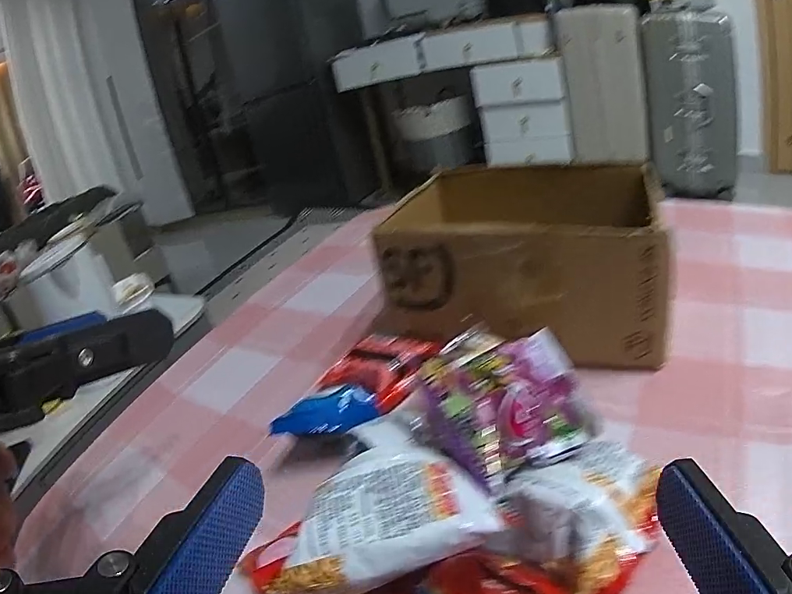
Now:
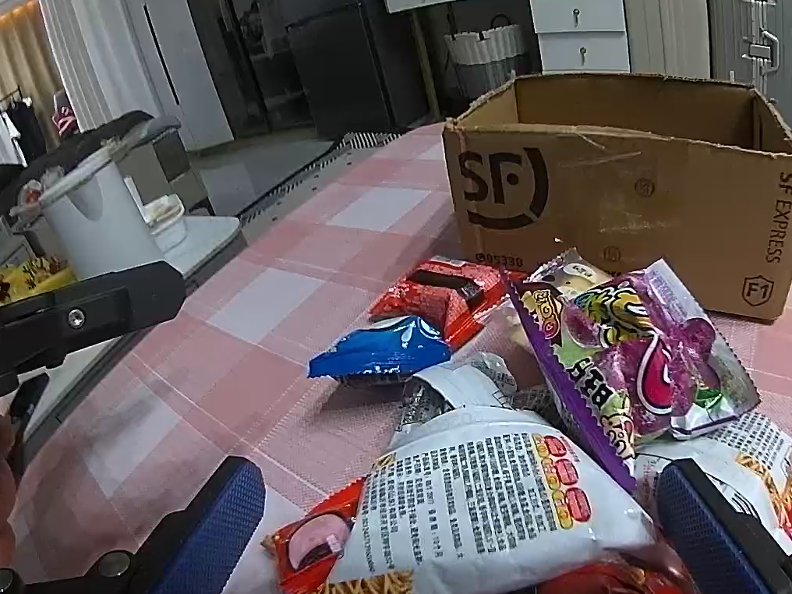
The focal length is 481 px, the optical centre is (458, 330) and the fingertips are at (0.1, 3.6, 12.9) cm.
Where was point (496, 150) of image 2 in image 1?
[413, 246]
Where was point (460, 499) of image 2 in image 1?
[373, 505]
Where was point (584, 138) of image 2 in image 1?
[476, 235]
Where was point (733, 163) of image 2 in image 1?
[597, 244]
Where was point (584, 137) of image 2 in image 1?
[476, 235]
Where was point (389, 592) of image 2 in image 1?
[325, 572]
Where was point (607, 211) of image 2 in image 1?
[503, 291]
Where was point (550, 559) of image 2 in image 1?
[434, 541]
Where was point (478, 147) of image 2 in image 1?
[398, 245]
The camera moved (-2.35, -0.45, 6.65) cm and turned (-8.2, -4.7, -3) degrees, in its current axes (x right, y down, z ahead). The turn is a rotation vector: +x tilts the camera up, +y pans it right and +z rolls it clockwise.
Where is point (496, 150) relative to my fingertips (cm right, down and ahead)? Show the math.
In image 1: (413, 246)
Lens distortion: too large to triangulate
Depth by eye ≈ 26.0 cm
Right of the camera ≈ 2.2 cm
Down from the camera ≈ -10.3 cm
From the fingertips = (right, down, depth) - fingertips = (2.2, -10.3, 26.0) - (0.1, 3.6, 12.9) = (2.1, -13.9, 13.1) cm
Would the fingertips close on that exact spot? no
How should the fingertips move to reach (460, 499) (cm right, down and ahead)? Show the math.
In image 1: (373, 505)
Lens distortion: too large to triangulate
Depth by eye ≈ 13.9 cm
Right of the camera ≈ 0.1 cm
Down from the camera ≈ 5.1 cm
From the fingertips = (right, down, depth) - fingertips = (0.1, 5.1, 13.9) - (0.1, 3.6, 12.9) = (0.0, 1.5, 1.0) cm
Would the fingertips close on that exact spot? maybe
